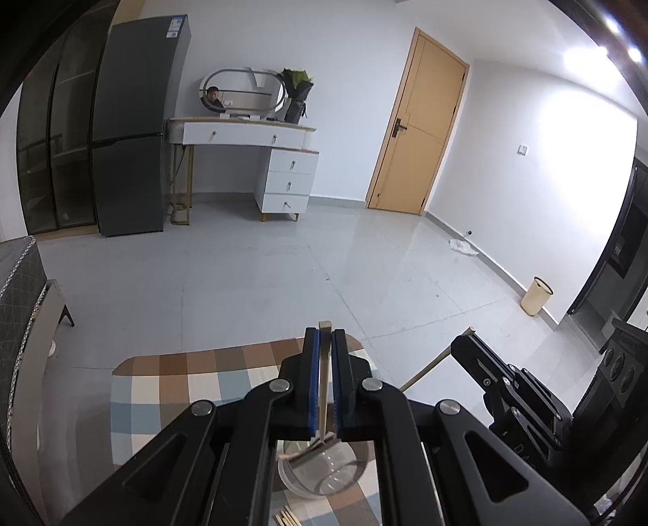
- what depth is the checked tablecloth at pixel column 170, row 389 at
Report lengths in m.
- Approx. 0.373 metres.
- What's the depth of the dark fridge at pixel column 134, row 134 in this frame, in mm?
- Approx. 908 millimetres.
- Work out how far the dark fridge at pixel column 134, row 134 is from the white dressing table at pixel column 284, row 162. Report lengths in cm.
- Approx. 98.0 centimetres.
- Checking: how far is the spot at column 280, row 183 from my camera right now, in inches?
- Approx. 62.3 inches.
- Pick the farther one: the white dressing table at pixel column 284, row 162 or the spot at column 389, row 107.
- The spot at column 389, row 107.
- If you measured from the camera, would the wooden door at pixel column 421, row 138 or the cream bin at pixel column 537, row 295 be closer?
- The cream bin.
